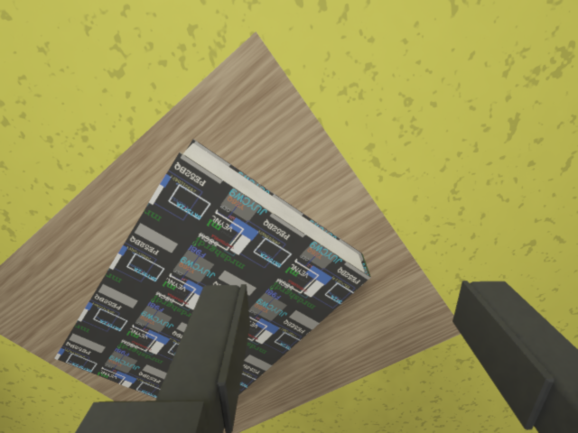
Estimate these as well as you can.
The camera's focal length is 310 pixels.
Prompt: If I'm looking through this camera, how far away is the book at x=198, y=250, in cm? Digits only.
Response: 19.4

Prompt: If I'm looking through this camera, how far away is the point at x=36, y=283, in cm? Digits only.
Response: 24.2

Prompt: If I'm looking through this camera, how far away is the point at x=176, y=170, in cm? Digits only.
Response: 16.9

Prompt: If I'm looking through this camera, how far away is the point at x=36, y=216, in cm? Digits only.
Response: 21.5

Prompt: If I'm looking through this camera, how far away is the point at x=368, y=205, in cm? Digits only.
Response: 21.1

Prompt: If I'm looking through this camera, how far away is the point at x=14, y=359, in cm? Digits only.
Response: 28.5

